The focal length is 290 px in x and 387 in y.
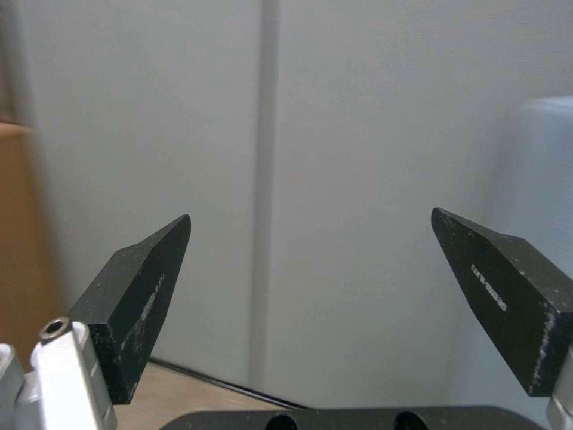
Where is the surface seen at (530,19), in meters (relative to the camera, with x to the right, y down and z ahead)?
(0.331, -0.200, 0.391)

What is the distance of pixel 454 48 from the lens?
42.0cm

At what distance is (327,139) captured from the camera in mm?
503

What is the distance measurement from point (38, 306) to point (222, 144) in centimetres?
61.6

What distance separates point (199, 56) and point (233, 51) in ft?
0.22

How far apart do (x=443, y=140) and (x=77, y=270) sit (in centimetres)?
86.6

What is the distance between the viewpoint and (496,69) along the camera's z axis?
418mm

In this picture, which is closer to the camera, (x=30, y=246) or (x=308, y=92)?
(x=308, y=92)

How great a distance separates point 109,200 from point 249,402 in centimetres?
49.9

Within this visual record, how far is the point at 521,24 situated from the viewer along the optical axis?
0.40m

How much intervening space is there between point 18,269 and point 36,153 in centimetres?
20.8

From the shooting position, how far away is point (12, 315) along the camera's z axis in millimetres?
675

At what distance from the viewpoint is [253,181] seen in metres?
0.56

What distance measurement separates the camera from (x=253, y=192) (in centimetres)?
56.5

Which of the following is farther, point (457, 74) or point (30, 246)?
point (30, 246)

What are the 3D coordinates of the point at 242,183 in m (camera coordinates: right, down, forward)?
(-0.089, -0.046, 0.565)

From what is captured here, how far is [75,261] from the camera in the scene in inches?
28.92

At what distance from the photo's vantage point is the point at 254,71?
491mm

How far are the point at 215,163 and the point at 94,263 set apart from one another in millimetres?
419

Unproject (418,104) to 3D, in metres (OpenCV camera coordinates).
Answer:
(0.206, -0.130, 0.455)
